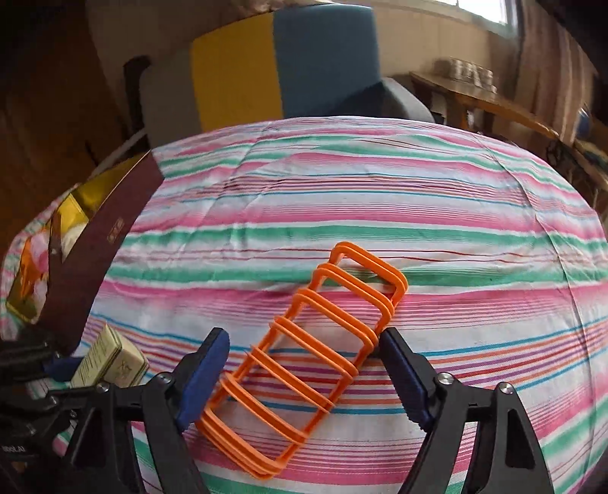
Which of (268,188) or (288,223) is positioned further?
(268,188)

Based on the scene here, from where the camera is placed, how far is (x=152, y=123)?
0.838 m

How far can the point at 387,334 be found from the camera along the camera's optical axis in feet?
0.342

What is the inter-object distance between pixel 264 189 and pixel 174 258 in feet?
0.364

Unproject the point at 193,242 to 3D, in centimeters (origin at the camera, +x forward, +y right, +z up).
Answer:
(19.5, -9.9, 2.2)

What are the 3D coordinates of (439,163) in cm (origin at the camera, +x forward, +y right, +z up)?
(22.2, 16.1, 12.2)

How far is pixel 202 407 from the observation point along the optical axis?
0.077 metres

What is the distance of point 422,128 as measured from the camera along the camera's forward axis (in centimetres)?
28.2

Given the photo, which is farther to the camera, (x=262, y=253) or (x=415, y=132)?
(x=415, y=132)

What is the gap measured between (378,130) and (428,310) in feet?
0.899

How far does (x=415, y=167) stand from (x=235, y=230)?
0.201 metres

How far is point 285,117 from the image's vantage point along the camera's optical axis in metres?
0.774

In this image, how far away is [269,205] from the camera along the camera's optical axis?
210 millimetres

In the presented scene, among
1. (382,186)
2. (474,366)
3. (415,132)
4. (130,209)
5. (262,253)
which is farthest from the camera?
(415,132)

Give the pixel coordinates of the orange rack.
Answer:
(308, 350)

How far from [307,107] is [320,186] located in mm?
733

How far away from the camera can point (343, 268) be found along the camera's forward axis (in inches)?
6.07

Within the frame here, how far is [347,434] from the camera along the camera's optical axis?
3.65 inches
